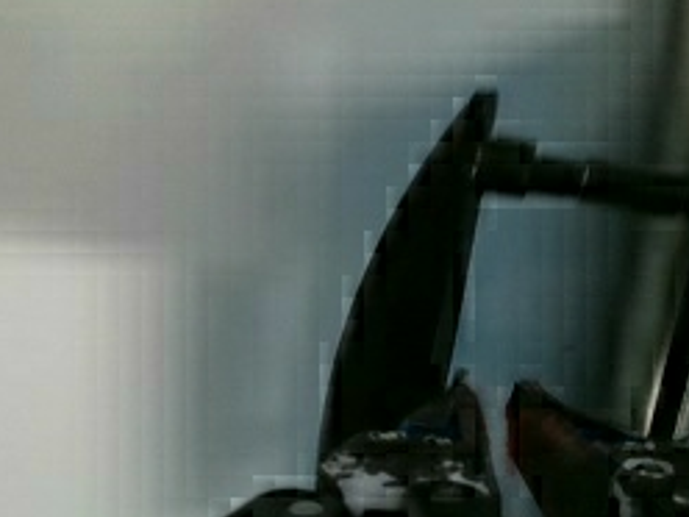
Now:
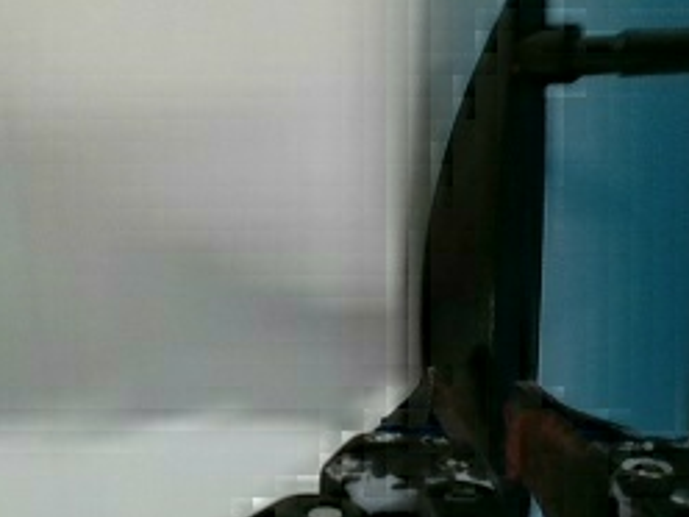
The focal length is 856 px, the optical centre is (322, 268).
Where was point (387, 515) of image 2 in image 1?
on the gripper
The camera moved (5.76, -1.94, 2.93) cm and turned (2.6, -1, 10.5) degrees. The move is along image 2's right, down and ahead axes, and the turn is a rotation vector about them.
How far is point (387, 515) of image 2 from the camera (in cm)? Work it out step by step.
Match in image 1: it moves with the camera, so can't triangulate
Depth by eye ~ 11.1 cm
